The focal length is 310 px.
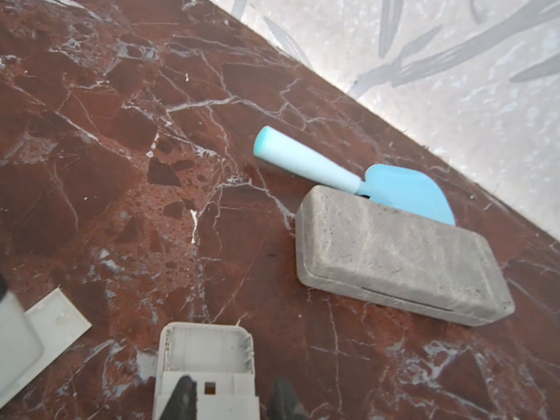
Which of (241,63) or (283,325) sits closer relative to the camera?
(283,325)

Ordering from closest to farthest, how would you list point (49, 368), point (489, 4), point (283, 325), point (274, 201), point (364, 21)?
point (49, 368)
point (283, 325)
point (274, 201)
point (489, 4)
point (364, 21)

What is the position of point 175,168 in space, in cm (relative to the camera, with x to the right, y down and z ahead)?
(-8.6, -3.1, 24.2)

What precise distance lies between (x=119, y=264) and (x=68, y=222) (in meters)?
0.043

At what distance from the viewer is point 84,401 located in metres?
0.141

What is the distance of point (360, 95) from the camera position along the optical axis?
1.493 feet

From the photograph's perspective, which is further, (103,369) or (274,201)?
(274,201)

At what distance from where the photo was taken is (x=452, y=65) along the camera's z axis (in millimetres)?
401

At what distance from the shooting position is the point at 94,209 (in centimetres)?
19.6

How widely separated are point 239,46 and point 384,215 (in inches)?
10.48

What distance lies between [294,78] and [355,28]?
0.102 meters

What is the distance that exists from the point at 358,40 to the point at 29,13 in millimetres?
374

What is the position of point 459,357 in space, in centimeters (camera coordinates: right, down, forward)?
(13.0, 10.4, 25.8)

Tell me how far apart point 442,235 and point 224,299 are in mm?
182

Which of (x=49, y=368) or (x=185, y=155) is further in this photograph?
(x=185, y=155)

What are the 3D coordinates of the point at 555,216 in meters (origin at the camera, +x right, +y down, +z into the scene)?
(0.330, 0.008, 0.445)

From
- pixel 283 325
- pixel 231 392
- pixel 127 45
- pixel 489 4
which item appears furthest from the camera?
pixel 489 4

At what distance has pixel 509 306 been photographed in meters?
0.259

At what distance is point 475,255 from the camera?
275mm

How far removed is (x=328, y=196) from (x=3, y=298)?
0.681ft

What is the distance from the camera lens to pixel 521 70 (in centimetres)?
38.1

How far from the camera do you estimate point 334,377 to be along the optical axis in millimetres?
206

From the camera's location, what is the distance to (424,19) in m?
0.386
